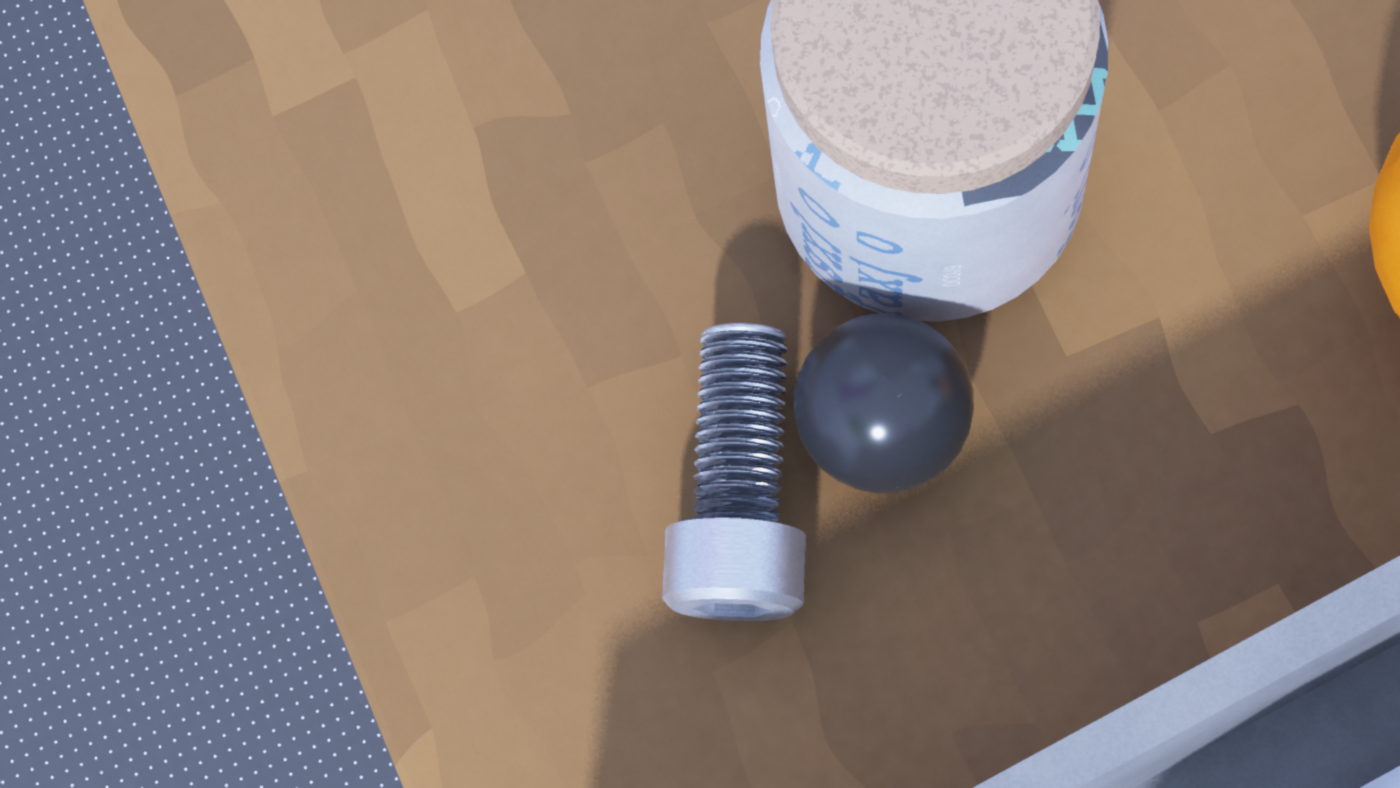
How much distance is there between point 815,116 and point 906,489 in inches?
4.03

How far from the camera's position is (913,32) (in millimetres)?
590

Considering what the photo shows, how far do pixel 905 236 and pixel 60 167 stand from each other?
3.629 ft

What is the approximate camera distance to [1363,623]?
1.908 feet

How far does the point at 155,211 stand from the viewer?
1.633m

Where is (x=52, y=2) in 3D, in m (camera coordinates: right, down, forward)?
(-0.364, -0.220, 1.668)

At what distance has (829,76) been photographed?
589 mm

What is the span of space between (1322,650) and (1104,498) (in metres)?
0.096

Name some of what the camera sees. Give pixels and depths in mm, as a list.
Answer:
- bolt (737, 489): 650 mm

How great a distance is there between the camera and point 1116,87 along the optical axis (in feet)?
2.270

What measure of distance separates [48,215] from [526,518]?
102.1 centimetres

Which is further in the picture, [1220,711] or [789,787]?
[789,787]

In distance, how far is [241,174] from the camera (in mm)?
700

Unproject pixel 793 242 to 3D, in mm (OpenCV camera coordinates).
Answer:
(21, -35, 680)

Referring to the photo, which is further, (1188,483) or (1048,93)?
(1188,483)

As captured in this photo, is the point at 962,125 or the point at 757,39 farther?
the point at 757,39

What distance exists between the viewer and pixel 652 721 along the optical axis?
0.661 m

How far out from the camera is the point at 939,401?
2.097ft
